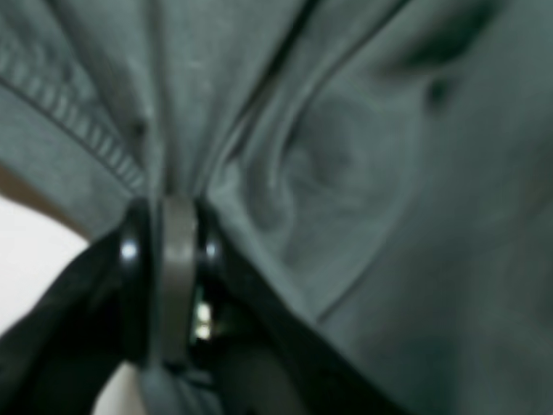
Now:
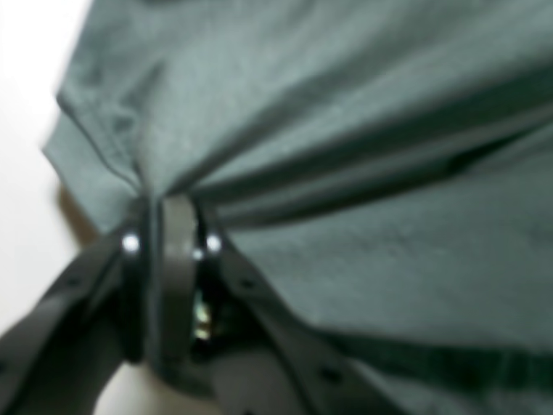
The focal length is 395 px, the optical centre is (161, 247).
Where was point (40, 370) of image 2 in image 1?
on the gripper
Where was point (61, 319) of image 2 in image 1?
on the gripper
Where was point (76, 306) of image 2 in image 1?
on the gripper
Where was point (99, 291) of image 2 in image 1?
on the gripper
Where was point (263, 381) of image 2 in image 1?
on the gripper
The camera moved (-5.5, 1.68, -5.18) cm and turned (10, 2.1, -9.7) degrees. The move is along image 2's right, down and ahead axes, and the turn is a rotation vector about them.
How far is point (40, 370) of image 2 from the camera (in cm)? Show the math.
Same point in image 1: it moves with the camera, so can't triangulate
Depth by eye ≈ 6.4 cm
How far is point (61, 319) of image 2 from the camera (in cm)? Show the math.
Same point in image 1: it moves with the camera, so can't triangulate
Depth by eye ≈ 7.4 cm
